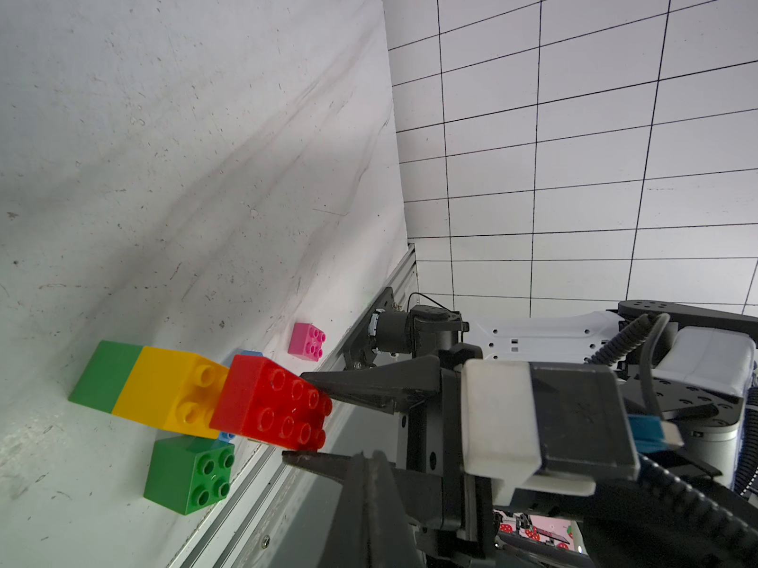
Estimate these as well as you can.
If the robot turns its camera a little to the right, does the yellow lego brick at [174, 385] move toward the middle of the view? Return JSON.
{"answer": "no"}
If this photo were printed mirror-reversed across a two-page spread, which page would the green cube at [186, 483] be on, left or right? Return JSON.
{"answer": "right"}
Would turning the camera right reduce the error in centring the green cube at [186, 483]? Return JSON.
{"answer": "no"}
